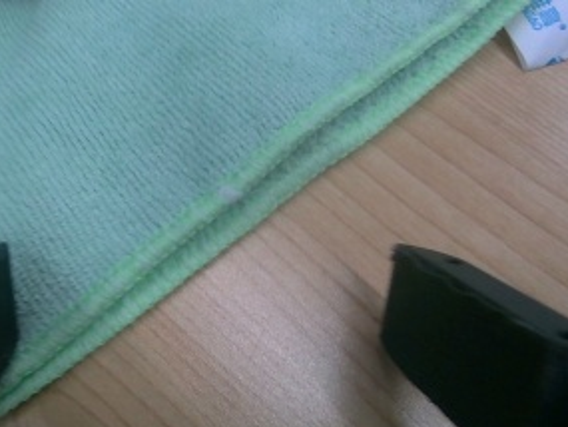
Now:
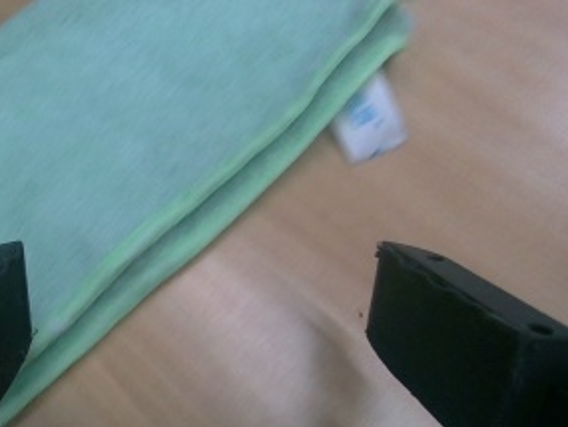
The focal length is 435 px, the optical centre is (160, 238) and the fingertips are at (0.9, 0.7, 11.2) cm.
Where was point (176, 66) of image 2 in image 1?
out of view
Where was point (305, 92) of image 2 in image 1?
out of view
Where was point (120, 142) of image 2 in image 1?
[282, 18]
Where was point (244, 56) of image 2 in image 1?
out of view
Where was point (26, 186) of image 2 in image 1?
[179, 52]
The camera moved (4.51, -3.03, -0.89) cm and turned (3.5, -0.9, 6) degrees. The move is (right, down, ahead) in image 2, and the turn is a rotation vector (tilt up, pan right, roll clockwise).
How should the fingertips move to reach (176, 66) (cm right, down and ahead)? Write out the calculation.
Same point in image 1: out of view, so can't triangulate
Depth by eye: about 15.4 cm
Right of the camera = (x - centre x) * depth / focal length = (176 - 160) * 15.4 / 435 = 0.6 cm
Down from the camera = (y - centre y) * depth / focal length = (66 - 238) * 15.4 / 435 = -6.1 cm
From the fingertips = (right, down, depth) - fingertips = (0.6, -6.1, 15.4) - (0.9, 0.7, 11.2) = (-0.3, -6.8, 4.2) cm
Is that point where the fingertips would close? no
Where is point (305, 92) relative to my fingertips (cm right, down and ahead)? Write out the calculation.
Same point in image 1: out of view, so can't triangulate
Depth by eye: about 14.1 cm
Right of the camera = (x - centre x) * depth / focal length = (305 - 160) * 14.1 / 435 = 4.7 cm
Down from the camera = (y - centre y) * depth / focal length = (92 - 238) * 14.1 / 435 = -4.7 cm
From the fingertips = (right, down, depth) - fingertips = (4.7, -4.7, 14.1) - (0.9, 0.7, 11.2) = (3.8, -5.4, 2.9) cm
Is that point where the fingertips would close? no
